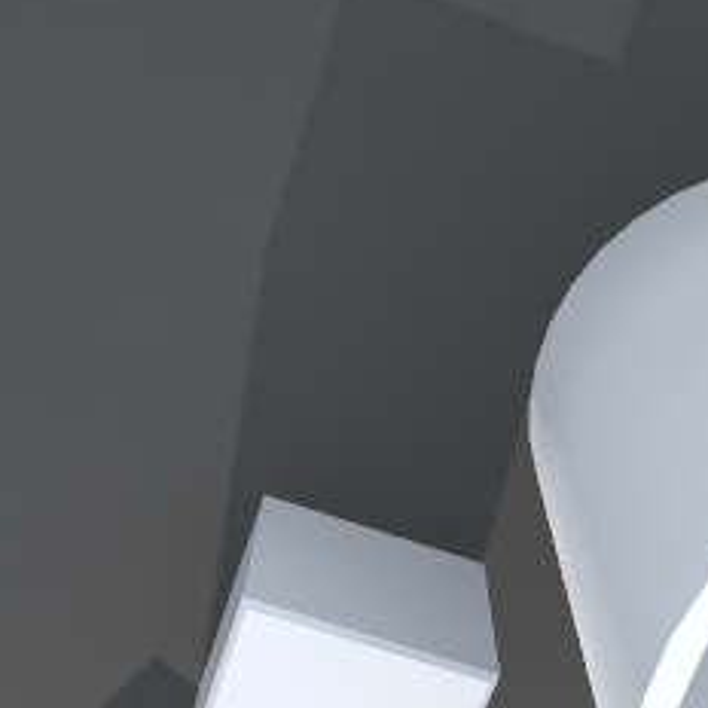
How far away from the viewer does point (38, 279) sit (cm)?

19.5cm.

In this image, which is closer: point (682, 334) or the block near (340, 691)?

Point (682, 334).

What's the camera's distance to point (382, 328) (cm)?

19.6cm.

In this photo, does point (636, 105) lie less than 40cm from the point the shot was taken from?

Yes.

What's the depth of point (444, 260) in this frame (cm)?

19.3cm.

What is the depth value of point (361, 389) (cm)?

19.8cm.

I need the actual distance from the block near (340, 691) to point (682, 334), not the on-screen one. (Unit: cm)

6.4cm.

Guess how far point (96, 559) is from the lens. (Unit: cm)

20.7cm.

